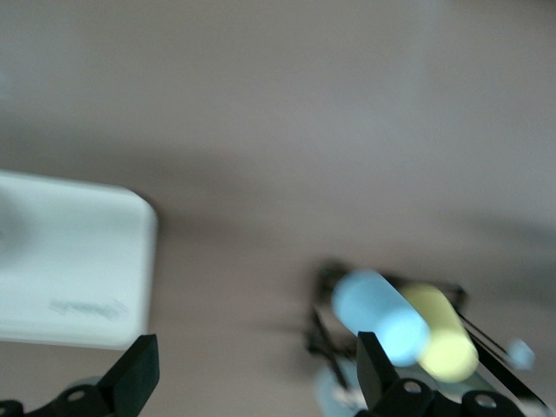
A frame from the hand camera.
- the blue cup further than 100 millimetres from cam
- yep
- What's the depth of the spot at (55, 303) in this frame?
- approx. 458 millimetres
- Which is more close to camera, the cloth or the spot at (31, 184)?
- No cloth in view, so I can't say.
